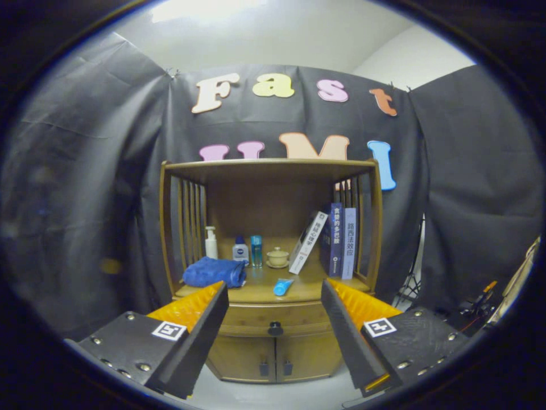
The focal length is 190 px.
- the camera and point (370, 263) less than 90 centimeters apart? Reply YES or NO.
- YES
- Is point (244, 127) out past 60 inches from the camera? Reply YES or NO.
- NO
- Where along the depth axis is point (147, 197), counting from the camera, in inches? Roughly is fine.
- approx. 29 inches
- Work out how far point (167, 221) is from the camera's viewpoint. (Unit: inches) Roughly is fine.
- approx. 16 inches
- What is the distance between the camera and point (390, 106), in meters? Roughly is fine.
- approx. 0.91 meters
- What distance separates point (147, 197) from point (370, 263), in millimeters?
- approx. 940 millimeters
